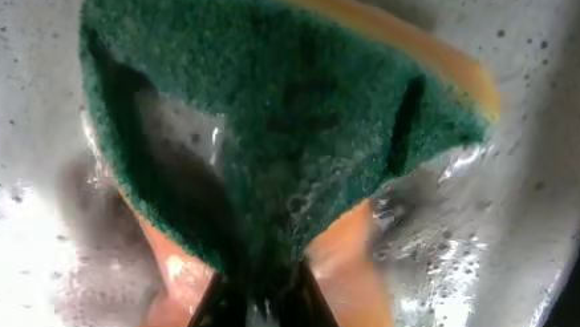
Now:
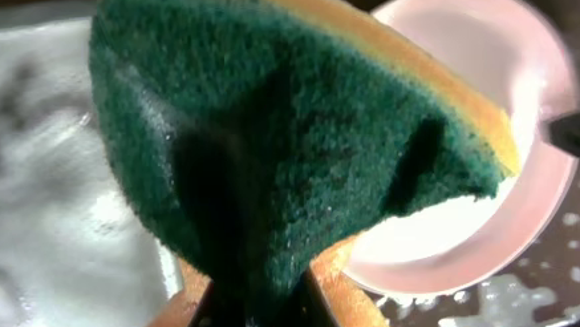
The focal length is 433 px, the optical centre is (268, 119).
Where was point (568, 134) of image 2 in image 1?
out of view
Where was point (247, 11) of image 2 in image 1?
moved
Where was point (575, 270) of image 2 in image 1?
out of view
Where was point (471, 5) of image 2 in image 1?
out of view
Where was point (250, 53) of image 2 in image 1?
moved
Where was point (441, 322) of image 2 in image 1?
out of view
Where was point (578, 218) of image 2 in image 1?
out of view
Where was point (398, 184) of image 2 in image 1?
on the gripper
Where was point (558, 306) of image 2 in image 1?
out of view
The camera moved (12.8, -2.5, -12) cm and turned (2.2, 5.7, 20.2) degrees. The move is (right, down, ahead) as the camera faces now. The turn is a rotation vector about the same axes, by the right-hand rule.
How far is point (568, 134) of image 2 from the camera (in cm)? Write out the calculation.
Match in image 1: out of view, so can't triangulate
Depth ≈ 25.3 cm
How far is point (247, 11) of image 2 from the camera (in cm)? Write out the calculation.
Match in image 1: it moved, so can't triangulate
Depth ≈ 7.0 cm
